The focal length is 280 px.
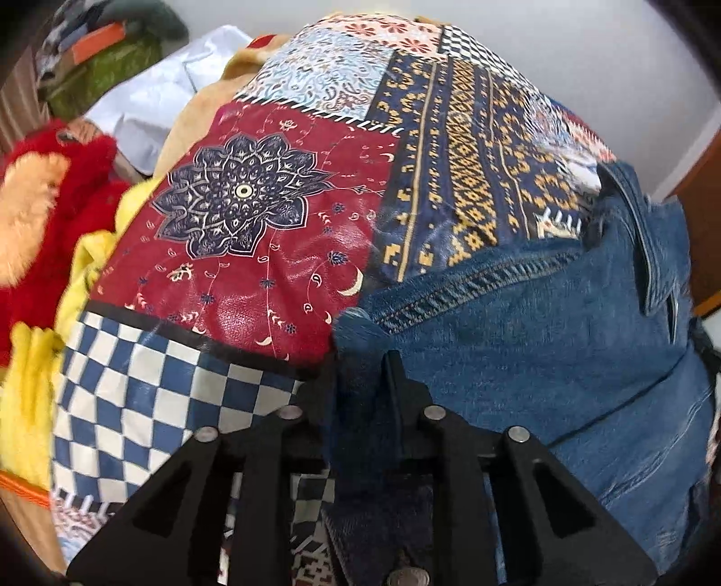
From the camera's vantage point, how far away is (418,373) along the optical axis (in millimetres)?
114

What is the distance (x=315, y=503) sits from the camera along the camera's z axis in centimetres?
8.9

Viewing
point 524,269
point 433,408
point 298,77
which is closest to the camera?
point 433,408

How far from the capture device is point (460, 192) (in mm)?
155

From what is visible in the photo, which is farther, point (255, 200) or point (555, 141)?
point (555, 141)

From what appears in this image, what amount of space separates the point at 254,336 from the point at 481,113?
297 mm

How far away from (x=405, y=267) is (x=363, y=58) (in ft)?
0.859

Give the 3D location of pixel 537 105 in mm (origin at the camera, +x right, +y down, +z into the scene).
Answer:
(261, -269, 269)

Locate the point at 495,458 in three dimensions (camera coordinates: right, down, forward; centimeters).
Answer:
(3.9, 4.7, 6.0)

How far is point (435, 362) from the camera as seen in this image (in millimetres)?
117

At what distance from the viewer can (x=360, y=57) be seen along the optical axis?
0.226m

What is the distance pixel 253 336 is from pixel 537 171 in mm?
237

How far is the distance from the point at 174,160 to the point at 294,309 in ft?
0.539

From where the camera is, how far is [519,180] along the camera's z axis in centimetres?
16.8

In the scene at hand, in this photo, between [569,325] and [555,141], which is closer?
[569,325]

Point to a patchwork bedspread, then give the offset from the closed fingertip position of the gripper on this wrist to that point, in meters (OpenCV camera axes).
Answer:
(253, 216), offset (-0.058, -0.076, 0.011)

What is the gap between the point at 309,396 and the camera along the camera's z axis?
0.085 metres

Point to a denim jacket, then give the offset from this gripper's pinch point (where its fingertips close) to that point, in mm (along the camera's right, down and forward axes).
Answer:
[532, 342], offset (90, -8, -11)

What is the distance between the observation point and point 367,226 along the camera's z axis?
0.465 ft
